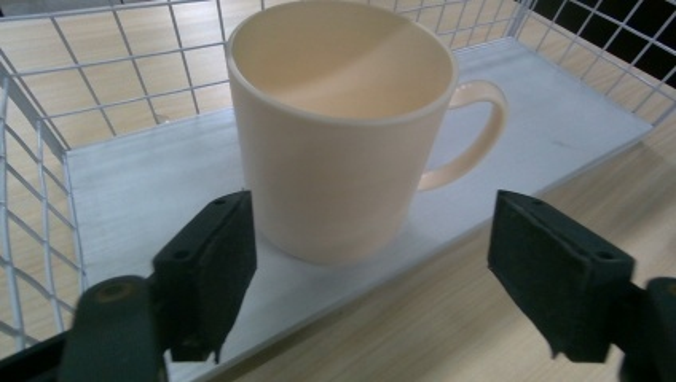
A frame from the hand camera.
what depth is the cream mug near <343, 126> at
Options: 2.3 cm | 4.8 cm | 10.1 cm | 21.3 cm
10.1 cm
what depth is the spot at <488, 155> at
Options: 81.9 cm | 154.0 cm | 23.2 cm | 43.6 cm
23.2 cm
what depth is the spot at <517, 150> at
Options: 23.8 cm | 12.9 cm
23.8 cm
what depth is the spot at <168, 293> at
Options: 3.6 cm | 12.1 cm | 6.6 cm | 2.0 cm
6.6 cm
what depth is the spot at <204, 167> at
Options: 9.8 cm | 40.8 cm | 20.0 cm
20.0 cm
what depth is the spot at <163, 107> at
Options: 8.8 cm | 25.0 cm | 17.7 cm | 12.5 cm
25.0 cm
